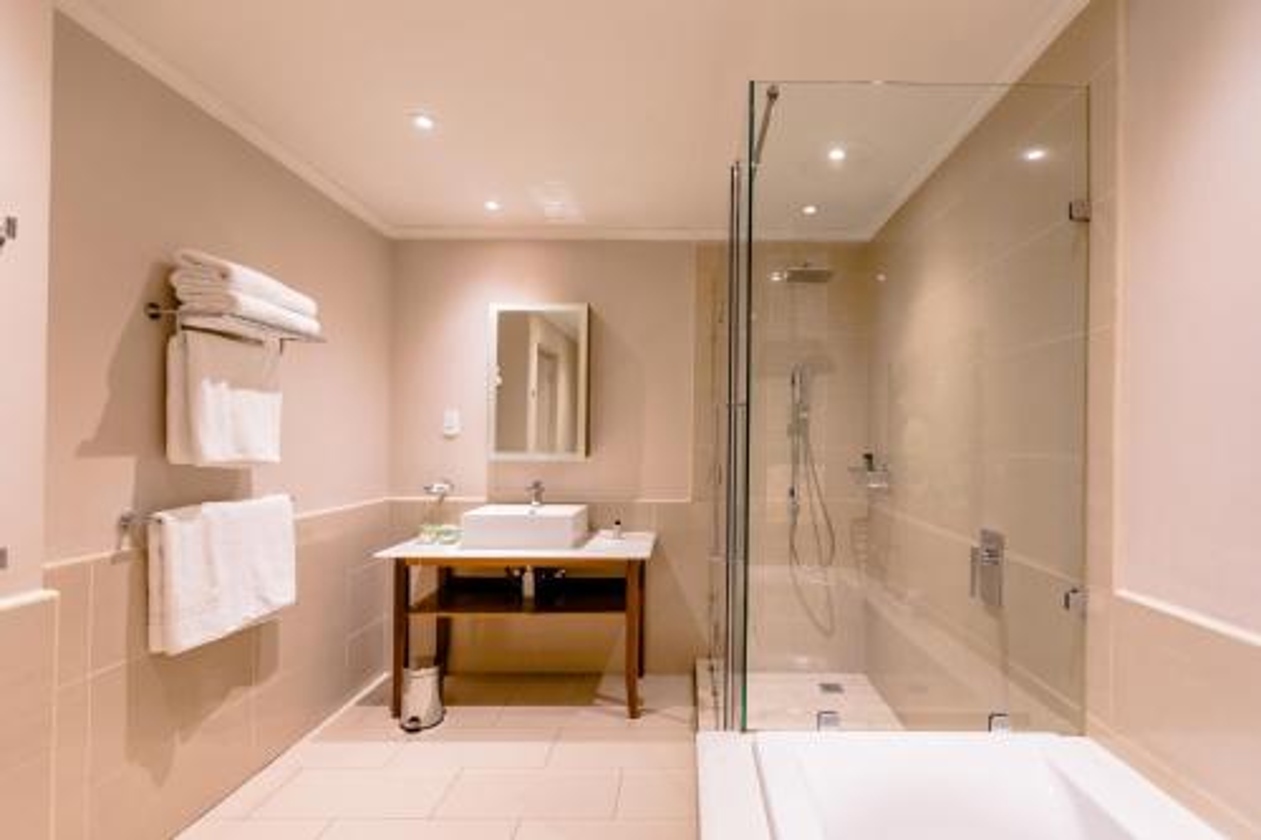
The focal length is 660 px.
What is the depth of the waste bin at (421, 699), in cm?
277.3
